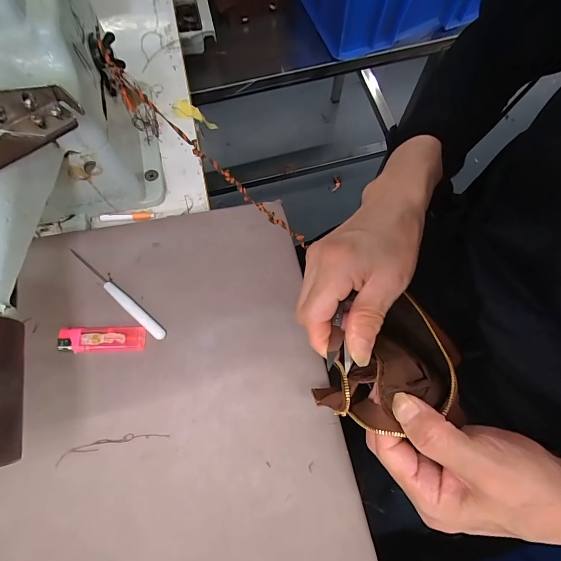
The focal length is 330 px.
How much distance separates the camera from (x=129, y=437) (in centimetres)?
29.8

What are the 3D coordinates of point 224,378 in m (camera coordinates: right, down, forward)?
(-0.054, 0.095, 0.321)

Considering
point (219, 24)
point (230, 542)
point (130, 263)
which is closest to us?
point (230, 542)

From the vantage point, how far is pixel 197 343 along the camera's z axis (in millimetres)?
330

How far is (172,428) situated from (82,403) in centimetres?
8.8

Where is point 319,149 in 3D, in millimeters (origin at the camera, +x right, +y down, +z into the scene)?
(172, -572, 1443)

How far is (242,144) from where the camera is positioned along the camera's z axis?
146.5cm

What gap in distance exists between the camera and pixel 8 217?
0.21m

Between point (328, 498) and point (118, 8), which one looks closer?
point (328, 498)

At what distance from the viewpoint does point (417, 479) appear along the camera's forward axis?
208mm

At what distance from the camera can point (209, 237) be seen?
0.36 meters

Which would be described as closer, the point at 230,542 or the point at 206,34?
the point at 230,542

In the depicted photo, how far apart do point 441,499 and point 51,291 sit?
37.7cm

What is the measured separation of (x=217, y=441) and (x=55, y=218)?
0.30m

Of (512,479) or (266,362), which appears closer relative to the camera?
(512,479)

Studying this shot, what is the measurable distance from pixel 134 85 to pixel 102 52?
0.03m

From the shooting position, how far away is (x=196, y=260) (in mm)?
354

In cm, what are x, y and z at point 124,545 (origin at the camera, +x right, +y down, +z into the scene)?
(-13.0, 22.0, 27.4)

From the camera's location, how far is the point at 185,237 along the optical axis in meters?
0.36

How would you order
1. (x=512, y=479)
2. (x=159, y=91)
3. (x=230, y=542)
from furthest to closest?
(x=159, y=91) > (x=230, y=542) > (x=512, y=479)

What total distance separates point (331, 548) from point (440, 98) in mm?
468

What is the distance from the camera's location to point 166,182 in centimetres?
39.9

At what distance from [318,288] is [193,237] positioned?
0.19 m
